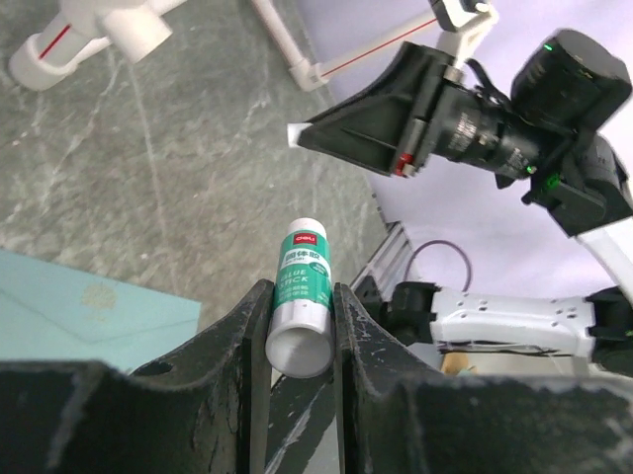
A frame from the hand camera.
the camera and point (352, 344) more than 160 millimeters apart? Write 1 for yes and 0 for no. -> 0
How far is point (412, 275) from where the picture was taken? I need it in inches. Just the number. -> 36.0
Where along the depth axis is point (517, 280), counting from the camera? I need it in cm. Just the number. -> 83.6
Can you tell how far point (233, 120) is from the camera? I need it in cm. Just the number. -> 56.8
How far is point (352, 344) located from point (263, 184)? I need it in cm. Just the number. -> 51.8
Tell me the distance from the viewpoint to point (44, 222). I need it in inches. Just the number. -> 14.3
